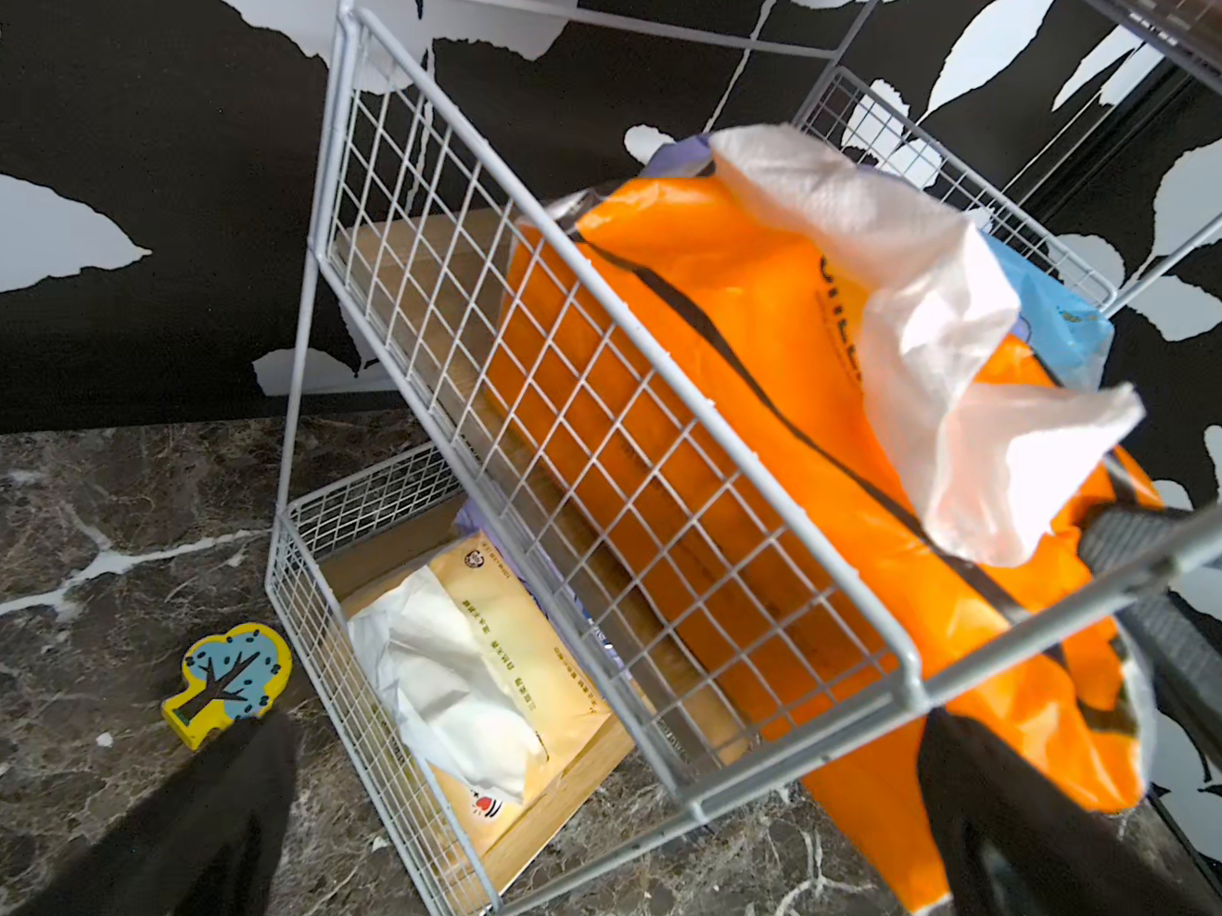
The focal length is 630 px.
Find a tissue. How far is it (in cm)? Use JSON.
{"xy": [927, 354], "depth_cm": 12.2}
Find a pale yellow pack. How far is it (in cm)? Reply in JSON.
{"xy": [543, 652], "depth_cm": 33.8}
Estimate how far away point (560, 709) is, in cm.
32.5
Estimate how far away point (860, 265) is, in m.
0.135
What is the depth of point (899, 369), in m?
0.125
